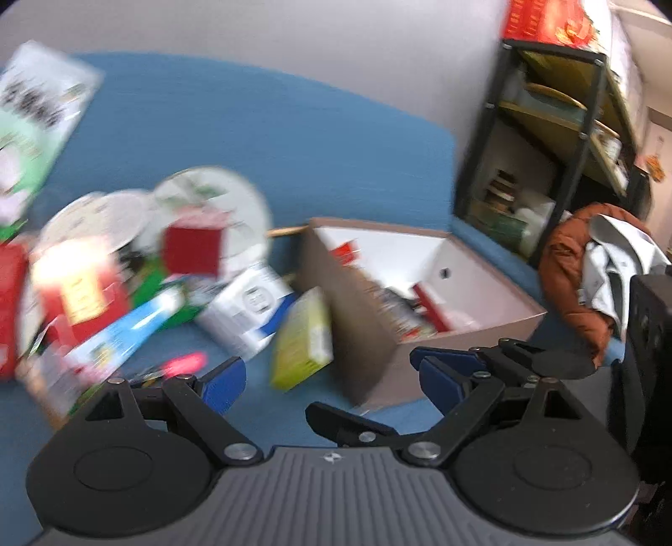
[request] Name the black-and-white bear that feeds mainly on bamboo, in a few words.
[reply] The giant panda
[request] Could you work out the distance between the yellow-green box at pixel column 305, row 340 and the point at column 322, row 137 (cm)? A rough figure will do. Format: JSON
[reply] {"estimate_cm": 32}
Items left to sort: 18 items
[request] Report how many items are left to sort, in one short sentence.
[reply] There are 18 items left to sort.
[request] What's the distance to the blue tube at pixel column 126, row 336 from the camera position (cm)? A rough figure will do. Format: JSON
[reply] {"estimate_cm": 26}
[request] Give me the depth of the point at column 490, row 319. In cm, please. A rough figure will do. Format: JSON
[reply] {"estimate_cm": 49}
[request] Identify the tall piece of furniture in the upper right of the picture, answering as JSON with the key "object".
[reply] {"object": "shelving unit"}
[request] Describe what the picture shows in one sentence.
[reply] A black two-jawed gripper faces a blue surface holding an open box and a pile of assorted small items, with a shelf and a puffy jacket in the background.
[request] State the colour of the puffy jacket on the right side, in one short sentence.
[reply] The puffy jacket is rusty orange-brown.
